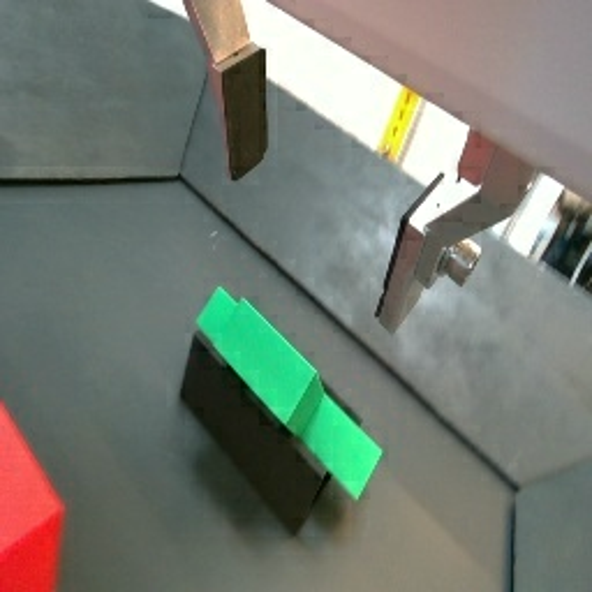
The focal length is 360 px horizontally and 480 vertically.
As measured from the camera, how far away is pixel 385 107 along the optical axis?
0.61 metres

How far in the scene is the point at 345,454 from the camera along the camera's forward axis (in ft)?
0.82

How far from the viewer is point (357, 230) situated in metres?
0.50

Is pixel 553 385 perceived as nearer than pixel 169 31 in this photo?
Yes

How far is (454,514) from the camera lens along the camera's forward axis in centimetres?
32.3

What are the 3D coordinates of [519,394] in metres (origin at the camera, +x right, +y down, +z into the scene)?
(0.263, 0.082, 0.409)

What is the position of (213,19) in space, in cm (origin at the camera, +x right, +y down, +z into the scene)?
(-2.7, -7.5, 12.9)

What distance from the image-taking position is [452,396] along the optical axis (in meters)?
0.42

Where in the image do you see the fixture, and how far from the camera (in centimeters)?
(241,428), 25.5 centimeters

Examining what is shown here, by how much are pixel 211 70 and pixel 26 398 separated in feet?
0.68

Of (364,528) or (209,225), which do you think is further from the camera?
(209,225)

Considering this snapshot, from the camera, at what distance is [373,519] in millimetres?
285

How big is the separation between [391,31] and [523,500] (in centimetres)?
40.6

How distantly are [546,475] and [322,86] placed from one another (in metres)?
0.55

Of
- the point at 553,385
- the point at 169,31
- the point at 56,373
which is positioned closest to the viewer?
the point at 56,373

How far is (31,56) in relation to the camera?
1.314ft

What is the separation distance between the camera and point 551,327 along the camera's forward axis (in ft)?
1.41

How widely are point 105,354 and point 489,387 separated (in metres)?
0.40
